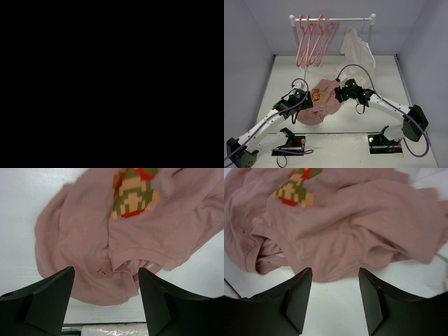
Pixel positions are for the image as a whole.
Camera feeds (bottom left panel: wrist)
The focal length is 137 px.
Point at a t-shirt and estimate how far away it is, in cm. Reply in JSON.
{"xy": [80, 231], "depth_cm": 20.7}
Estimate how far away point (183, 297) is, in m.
0.065
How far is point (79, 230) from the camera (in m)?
0.206
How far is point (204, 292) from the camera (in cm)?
31.9
